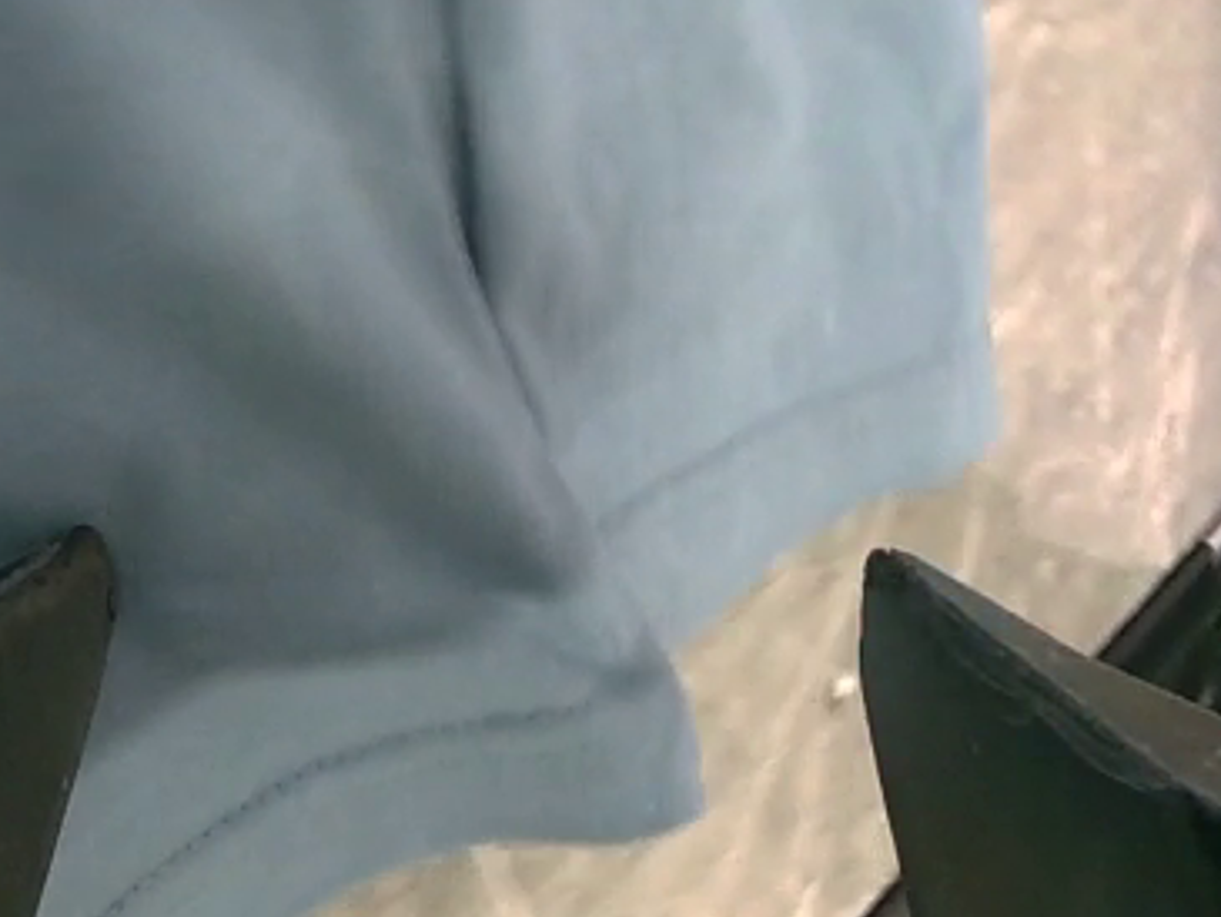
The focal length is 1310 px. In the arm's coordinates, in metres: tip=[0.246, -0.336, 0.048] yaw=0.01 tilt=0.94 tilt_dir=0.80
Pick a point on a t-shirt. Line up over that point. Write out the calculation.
T-shirt: pixel (135, 108)
Where the gripper would land: (336, 510)
Offset right in the image ≈ -0.022 m
Offset up in the image ≈ 0.051 m
Image right, in the arm's axes = (cos(yaw), sin(yaw)) = (cos(0.01), sin(0.01)) = (1.000, 0.010)
Image up, in the arm's axes = (-sin(yaw), cos(yaw)) = (-0.010, 1.000)
Move = offset right × image right + offset up × image up = -0.022 × (1.000, 0.010) + 0.051 × (-0.010, 1.000) = (-0.023, 0.051) m
New position = tip + move = (0.246, -0.336) + (-0.023, 0.051) = (0.223, -0.285) m
Distance to move = √((-0.023)² + 0.051²) = 0.056 m
Lined up before moving (within 0.02 m)? 0.056 ≥ 0.02, so no
